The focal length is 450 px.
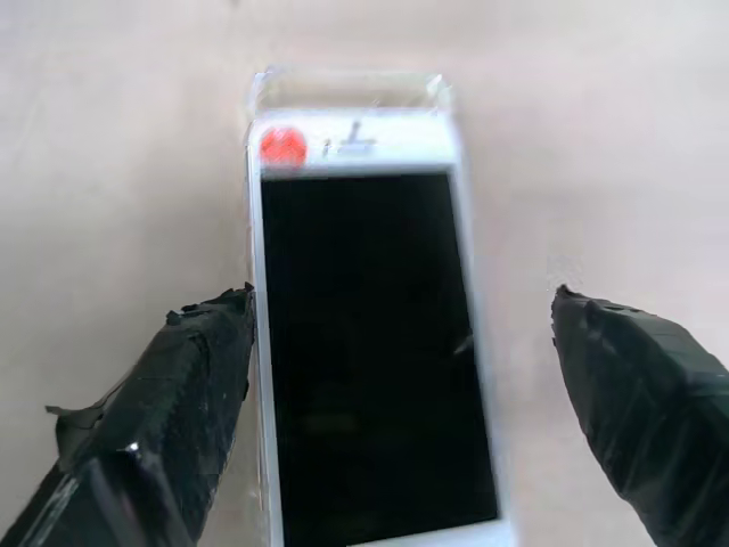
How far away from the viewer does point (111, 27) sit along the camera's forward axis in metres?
0.122

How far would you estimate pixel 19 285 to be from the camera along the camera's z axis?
10.5 centimetres

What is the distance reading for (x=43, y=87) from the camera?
0.381ft

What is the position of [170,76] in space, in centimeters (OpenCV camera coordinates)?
(-5.1, -5.4, 12.2)

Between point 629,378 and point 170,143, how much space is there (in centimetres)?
11.6

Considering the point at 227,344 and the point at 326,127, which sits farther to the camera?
the point at 326,127

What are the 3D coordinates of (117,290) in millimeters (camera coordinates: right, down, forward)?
(-59, 4, 109)

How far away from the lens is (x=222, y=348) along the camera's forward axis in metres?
0.077

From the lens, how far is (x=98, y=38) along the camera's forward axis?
0.121 meters

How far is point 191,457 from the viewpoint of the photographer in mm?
63

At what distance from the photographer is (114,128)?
0.117 m

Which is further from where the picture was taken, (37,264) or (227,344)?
(37,264)

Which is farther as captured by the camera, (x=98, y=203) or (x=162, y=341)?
(x=98, y=203)

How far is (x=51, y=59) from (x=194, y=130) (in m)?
0.042

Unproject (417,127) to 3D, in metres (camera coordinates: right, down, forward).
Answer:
(0.015, -0.038, 0.118)

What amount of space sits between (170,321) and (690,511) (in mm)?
84

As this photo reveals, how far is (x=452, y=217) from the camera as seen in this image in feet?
0.380

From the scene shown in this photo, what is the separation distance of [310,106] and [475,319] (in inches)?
2.97

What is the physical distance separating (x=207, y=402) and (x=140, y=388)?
0.010m

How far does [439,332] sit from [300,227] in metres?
0.041

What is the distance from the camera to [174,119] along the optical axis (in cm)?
12.0
